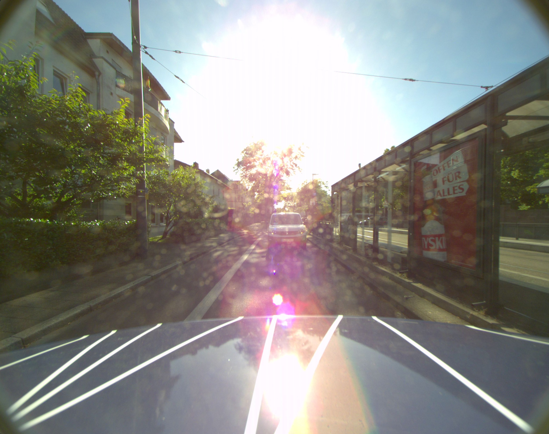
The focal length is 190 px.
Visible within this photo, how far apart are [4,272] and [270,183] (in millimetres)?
34458

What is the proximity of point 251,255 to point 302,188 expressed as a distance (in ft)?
159

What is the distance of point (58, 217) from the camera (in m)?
5.94

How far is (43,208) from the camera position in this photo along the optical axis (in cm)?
646

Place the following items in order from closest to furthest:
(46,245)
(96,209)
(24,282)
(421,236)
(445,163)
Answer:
1. (445,163)
2. (421,236)
3. (24,282)
4. (46,245)
5. (96,209)

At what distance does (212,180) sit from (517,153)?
29.5 m

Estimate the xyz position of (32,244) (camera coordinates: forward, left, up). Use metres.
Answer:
(3.66, 4.63, -0.48)

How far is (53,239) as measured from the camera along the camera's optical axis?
4028 millimetres

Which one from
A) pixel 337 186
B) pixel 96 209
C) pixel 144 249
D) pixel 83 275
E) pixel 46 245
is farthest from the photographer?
pixel 96 209

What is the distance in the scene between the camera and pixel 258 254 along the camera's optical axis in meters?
8.58

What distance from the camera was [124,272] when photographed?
17.9 ft

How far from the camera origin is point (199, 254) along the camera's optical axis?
26.9 feet

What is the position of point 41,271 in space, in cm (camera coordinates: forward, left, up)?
(384, 466, -105)

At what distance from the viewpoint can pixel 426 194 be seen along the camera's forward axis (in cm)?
327

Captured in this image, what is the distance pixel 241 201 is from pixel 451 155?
5197 cm

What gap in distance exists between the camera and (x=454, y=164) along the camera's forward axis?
9.04 ft

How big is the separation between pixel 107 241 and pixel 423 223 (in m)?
7.33

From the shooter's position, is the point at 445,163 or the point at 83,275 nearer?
the point at 445,163

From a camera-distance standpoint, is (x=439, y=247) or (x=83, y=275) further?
(x=83, y=275)

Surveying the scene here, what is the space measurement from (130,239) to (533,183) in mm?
45029

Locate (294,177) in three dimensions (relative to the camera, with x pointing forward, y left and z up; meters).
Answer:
(34.48, -3.35, 7.38)

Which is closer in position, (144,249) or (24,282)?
(24,282)

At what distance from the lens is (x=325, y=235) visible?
1027 centimetres
